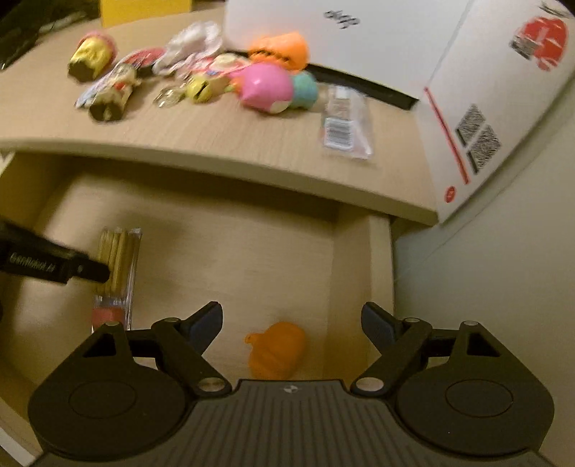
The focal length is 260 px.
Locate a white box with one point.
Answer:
[485, 108]

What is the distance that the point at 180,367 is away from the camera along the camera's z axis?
0.060 m

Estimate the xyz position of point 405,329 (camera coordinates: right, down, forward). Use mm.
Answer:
(42, 32, 86)

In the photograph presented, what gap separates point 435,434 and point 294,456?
1.07 inches

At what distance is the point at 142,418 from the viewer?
3.9 centimetres

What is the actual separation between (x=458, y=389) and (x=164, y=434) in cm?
6.4

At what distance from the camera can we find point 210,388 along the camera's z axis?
5.4 centimetres

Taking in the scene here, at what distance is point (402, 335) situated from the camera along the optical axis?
0.077m

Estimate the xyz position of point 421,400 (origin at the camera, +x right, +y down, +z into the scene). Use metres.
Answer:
(0.029, 0.035, 0.046)

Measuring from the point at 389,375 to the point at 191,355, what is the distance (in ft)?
0.174

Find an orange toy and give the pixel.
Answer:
(275, 354)

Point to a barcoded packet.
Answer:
[343, 126]

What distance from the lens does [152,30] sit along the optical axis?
0.370 m

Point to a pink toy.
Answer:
(264, 86)

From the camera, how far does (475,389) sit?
4.4 cm

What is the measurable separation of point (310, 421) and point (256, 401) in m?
0.013

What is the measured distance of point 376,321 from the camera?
10.1 centimetres

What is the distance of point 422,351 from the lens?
7.2 centimetres
